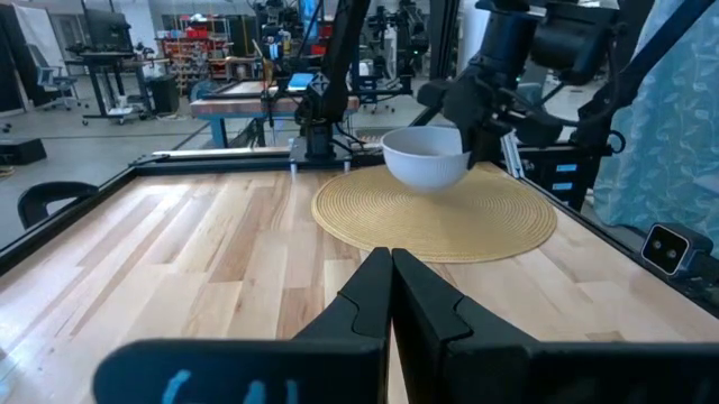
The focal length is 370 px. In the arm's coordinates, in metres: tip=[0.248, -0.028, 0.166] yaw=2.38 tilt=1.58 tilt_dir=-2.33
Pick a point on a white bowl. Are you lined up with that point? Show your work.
White bowl: at (426, 158)
Where the gripper would land if it went straight down: below the image
Gap right in the image ≈ 0.075 m
Gap up in the image ≈ 0.402 m
Image right, in the arm's axes = (cos(yaw), sin(yaw)) = (cos(2.38), sin(2.38)) = (-0.724, 0.690)
Image up, in the arm's axes = (-sin(yaw), cos(yaw)) = (-0.690, -0.724)
Move = gap right × image right + gap up × image up = 0.075 × (-0.724, 0.690) + 0.402 × (-0.690, -0.724) = (-0.332, -0.239) m
Target = tip + move = (0.248, -0.028) + (-0.332, -0.239) = (-0.084, -0.267) m
Length of the move = √((-0.332)² + (-0.239)²) = 0.409 m
Lined up (within 0.02 m)? 0.409 ≥ 0.02, so no
